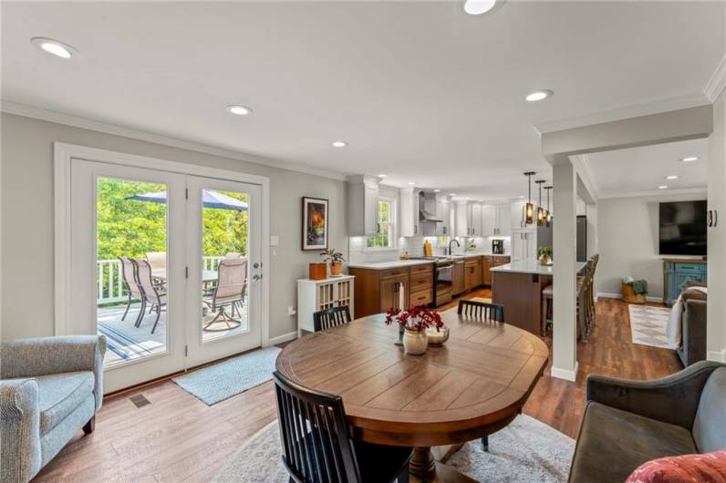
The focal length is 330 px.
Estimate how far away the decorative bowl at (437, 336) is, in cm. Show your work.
Edge pixels: (426, 335), (449, 335)
True size ~ 13.4 cm
Size in the image = 449 - 426 = 23 px
Distance = focal length * true size / size in the image = 330 * 13.4 / 23 = 192.3 cm
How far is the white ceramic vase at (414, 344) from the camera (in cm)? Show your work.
Edge pixels: (415, 330), (415, 355)
True size ~ 13.5 cm
Size in the image = 355 - 330 = 25 px
Distance = focal length * true size / size in the image = 330 * 13.5 / 25 = 178.2 cm
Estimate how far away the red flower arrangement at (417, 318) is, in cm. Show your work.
Edge pixels: (384, 321), (443, 321)
True size ~ 32.4 cm
Size in the image = 443 - 384 = 59 px
Distance = focal length * true size / size in the image = 330 * 32.4 / 59 = 181.2 cm
